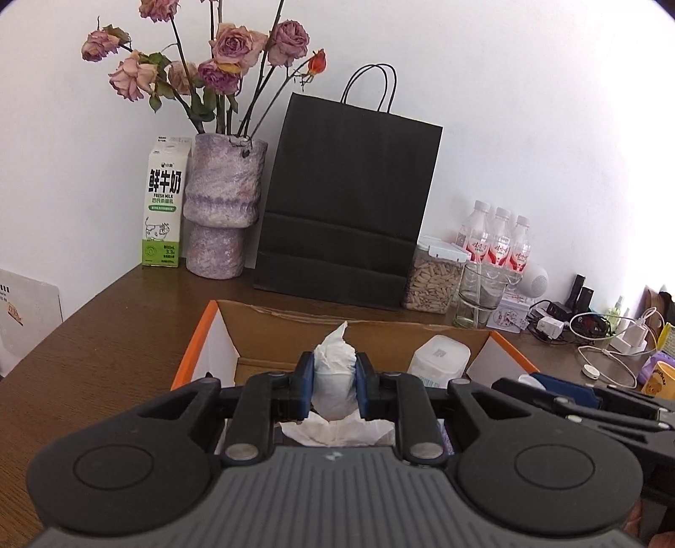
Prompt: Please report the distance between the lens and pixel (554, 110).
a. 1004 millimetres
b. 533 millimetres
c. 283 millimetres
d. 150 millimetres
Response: b

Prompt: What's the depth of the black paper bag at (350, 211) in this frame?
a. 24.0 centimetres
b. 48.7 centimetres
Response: b

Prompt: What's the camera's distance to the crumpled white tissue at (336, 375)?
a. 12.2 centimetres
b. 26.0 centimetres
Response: a

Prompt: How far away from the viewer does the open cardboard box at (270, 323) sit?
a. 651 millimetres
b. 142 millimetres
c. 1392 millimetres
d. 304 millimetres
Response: d

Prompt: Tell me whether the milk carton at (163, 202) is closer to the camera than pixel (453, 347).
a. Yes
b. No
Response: b

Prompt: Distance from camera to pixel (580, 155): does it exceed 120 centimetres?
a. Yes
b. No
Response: b

